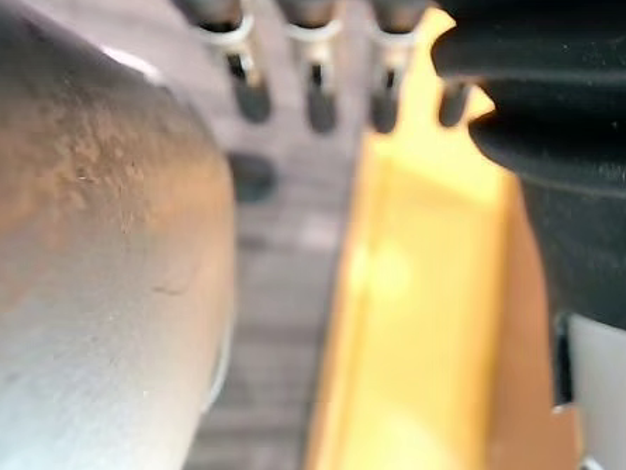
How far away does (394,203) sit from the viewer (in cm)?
39.5

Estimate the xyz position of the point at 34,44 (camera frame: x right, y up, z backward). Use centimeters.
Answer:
(-5.3, 3.6, -8.2)

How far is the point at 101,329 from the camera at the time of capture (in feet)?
0.25

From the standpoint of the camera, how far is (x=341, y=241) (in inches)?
23.12

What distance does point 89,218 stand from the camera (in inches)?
3.05

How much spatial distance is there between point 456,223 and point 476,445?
0.22 metres

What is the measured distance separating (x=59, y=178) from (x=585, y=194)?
0.08 meters

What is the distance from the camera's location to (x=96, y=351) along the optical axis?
0.07 m

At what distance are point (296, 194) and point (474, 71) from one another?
50.9 cm

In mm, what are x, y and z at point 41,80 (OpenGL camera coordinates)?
(-46, 27, -74)

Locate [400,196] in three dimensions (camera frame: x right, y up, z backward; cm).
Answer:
(8.3, 3.7, -39.6)

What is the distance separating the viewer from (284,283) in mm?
573

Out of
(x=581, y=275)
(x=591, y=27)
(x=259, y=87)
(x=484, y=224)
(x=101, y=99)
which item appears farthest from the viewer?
(x=484, y=224)

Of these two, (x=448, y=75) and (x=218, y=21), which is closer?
(x=448, y=75)

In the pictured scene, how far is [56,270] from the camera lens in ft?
0.22

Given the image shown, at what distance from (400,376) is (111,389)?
362 mm

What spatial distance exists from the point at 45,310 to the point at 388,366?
1.219 ft

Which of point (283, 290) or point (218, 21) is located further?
point (283, 290)

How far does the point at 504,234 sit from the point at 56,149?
425mm

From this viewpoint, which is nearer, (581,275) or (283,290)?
(581,275)

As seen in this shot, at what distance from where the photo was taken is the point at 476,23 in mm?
59

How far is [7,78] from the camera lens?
0.215 feet

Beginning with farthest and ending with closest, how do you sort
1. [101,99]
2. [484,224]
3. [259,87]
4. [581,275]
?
[484,224], [259,87], [101,99], [581,275]
